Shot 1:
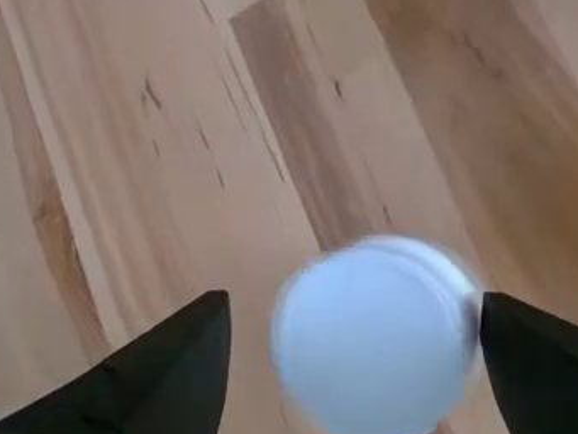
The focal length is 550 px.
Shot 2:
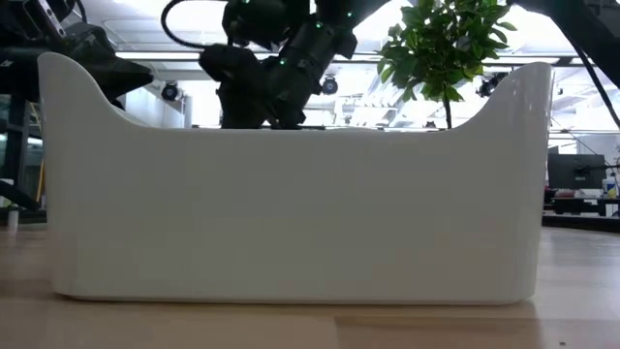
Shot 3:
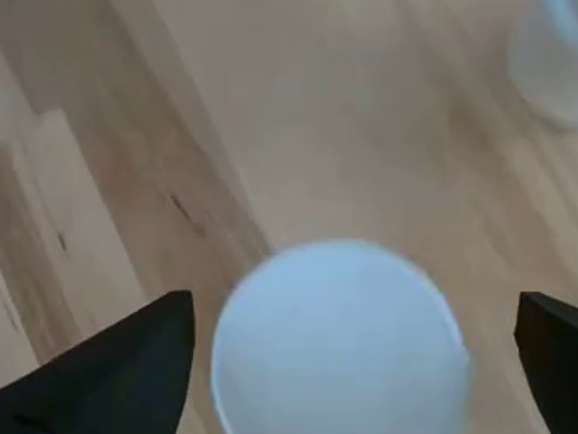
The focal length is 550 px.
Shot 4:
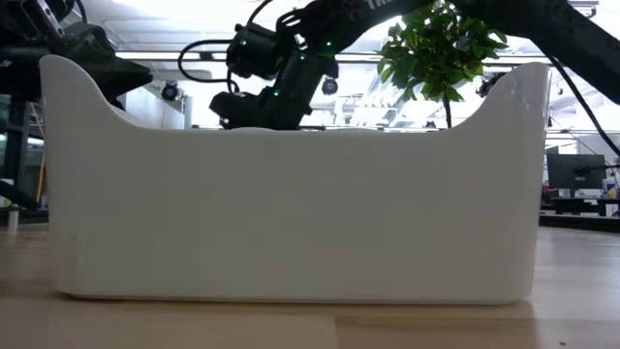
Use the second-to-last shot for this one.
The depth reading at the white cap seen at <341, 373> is 3.4 in.
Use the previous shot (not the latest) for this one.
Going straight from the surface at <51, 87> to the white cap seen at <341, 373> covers 5.9 in.
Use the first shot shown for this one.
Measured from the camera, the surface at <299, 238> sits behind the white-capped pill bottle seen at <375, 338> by 3.5 in.
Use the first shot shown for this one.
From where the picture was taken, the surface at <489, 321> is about 3.9 in away.
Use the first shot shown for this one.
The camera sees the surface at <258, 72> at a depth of 7.3 in.
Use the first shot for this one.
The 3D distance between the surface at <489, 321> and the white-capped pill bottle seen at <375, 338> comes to 1.0 in.
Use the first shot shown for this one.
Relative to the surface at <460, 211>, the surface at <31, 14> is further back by 2.5 in.
